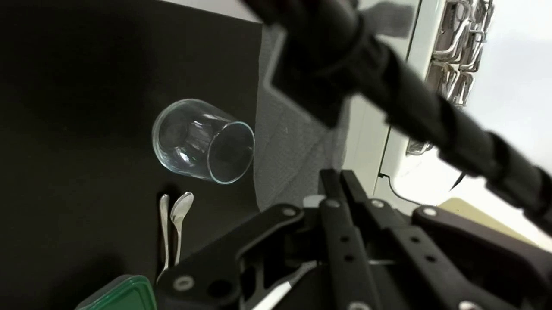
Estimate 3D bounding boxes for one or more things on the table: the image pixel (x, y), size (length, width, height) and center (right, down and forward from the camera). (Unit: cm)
- clear drinking glass: [194, 137], [7.3, 6.9, 10.1], [-9.0, -1.7, 35.9] cm

